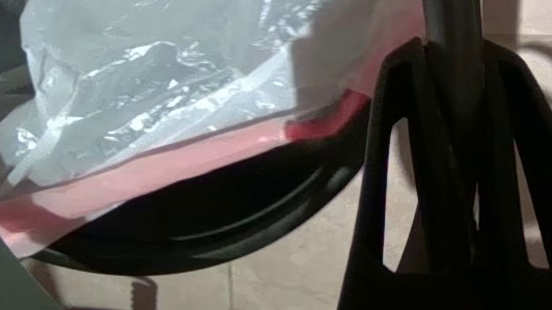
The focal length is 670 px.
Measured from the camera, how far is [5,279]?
245mm

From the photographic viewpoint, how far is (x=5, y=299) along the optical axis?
0.790ft

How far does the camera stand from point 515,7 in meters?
0.501

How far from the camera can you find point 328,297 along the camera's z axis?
24.39 inches
